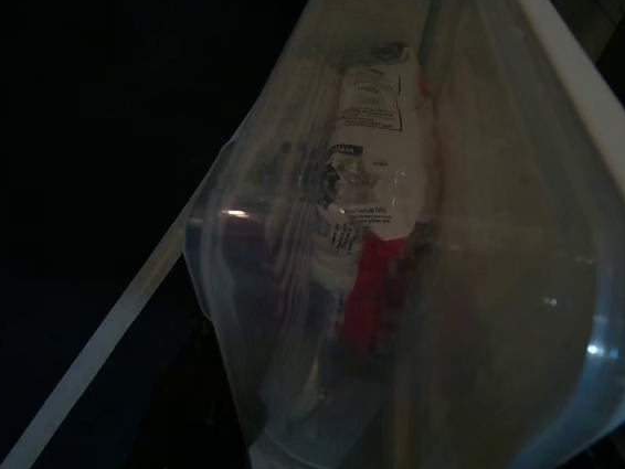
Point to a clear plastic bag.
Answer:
[405, 308]

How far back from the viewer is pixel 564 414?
10.2 centimetres

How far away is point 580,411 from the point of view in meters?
0.10

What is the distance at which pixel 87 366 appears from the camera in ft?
1.92

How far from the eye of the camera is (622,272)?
97mm
